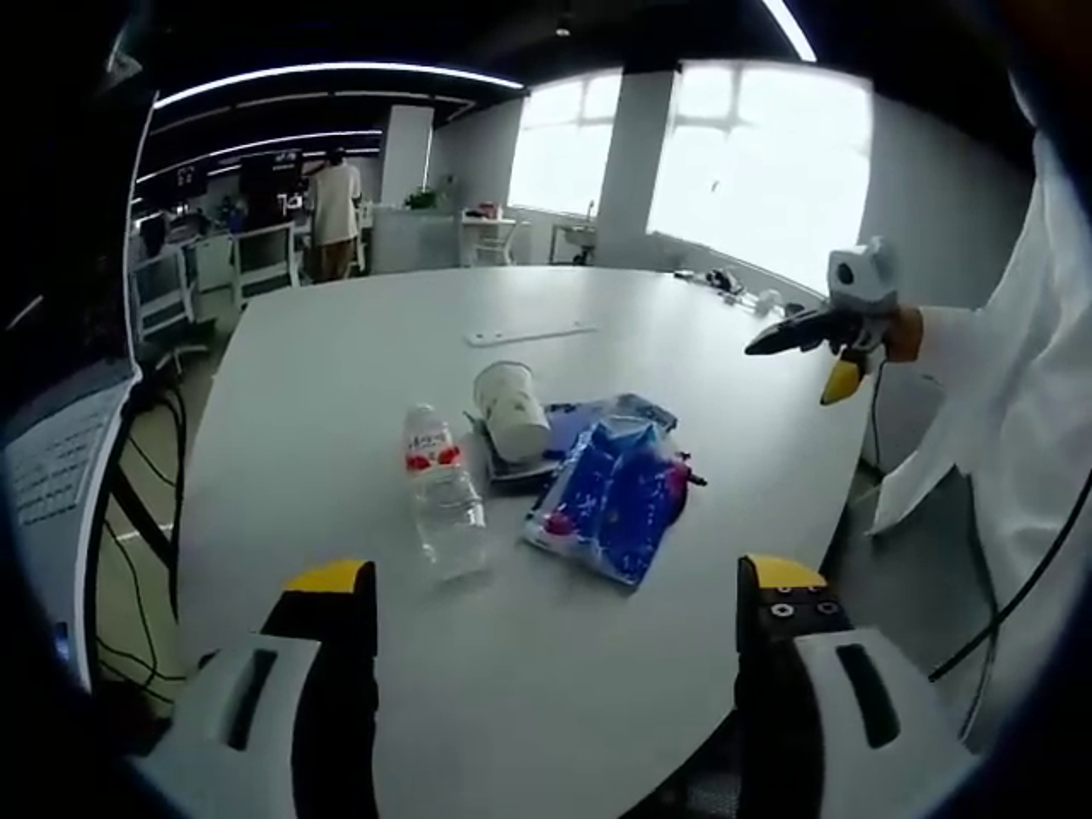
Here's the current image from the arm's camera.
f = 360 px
Question: open gripper how much for the white paper cup (cm)? Roughly is fine.
Answer: Around 5cm

Question: Can you tell me whether the white paper cup or the plastic bottle is closer to the camera?
Answer: The plastic bottle

Question: What is the maximum extent of the white paper cup (cm)? Roughly is fine.
Answer: Around 10cm

Question: Taking depth into account, what's the distance between the white paper cup at x=517, y=425 and the plastic bottle at x=449, y=512 (cm)? Roughly is fine.
Answer: Around 10cm

